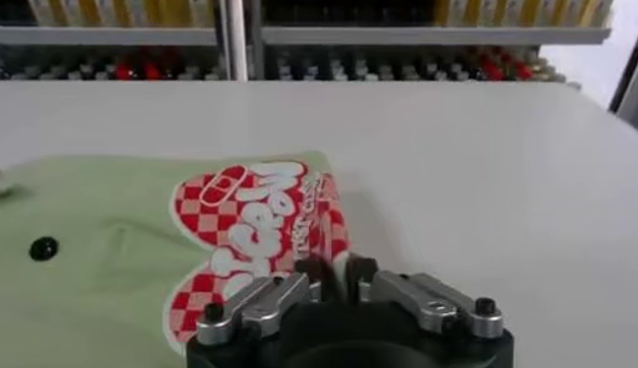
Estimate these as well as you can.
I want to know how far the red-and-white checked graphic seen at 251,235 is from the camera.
About 9.7 in.
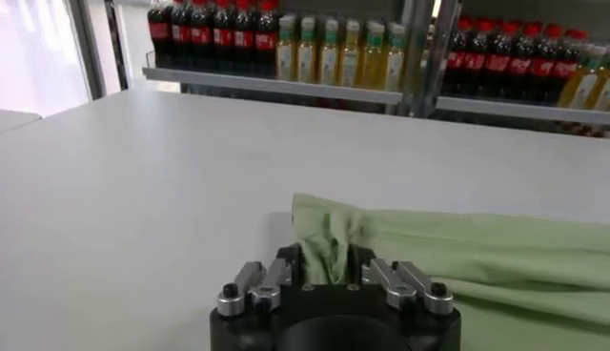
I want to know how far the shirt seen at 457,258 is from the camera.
About 9.9 in.
